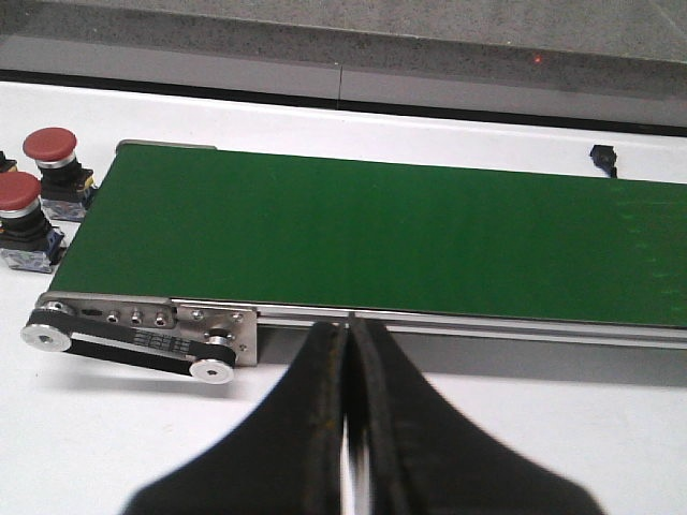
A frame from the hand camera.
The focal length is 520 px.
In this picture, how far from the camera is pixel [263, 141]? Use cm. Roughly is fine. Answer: About 55 cm.
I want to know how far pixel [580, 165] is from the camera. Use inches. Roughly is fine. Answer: About 22 in.
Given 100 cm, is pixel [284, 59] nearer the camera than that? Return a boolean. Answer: True
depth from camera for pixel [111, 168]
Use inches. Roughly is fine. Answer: Approximately 16 in.
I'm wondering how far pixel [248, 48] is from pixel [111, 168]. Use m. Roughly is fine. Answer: The distance is about 0.22 m.
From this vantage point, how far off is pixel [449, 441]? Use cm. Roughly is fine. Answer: 7 cm or so.
